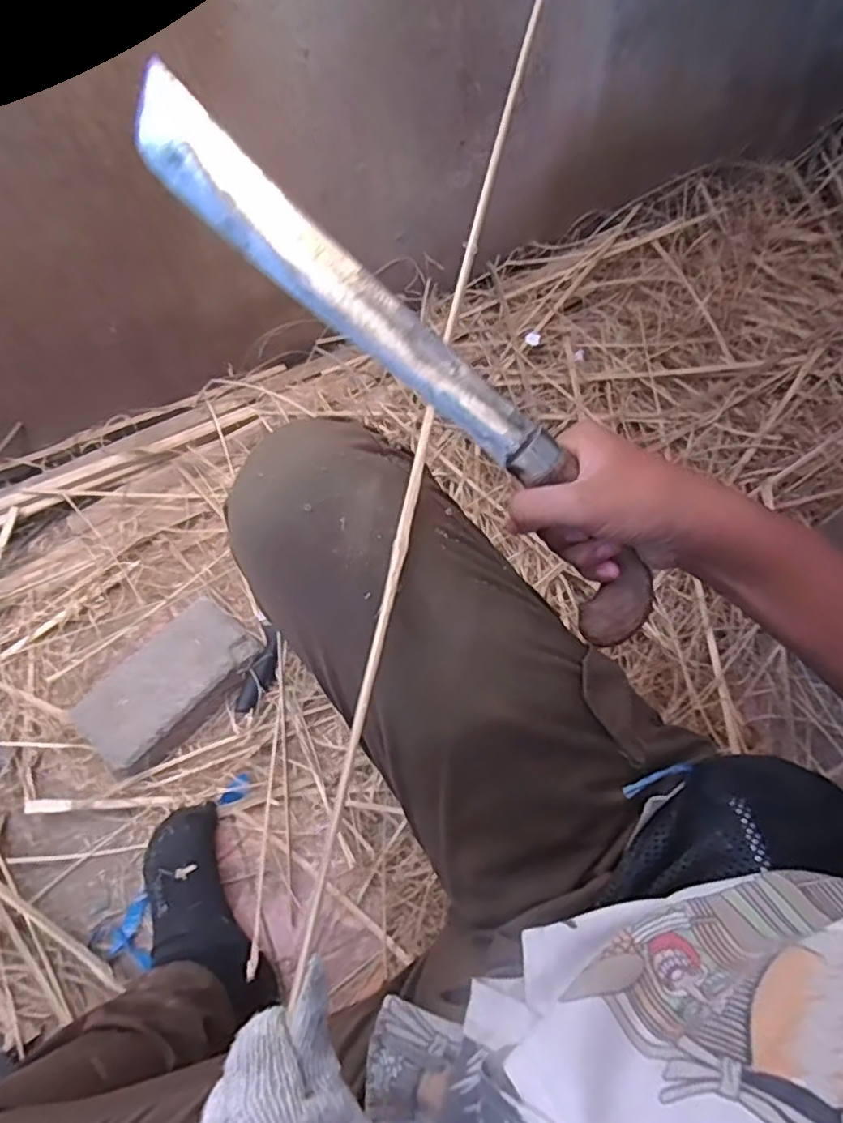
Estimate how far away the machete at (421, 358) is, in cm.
35.3
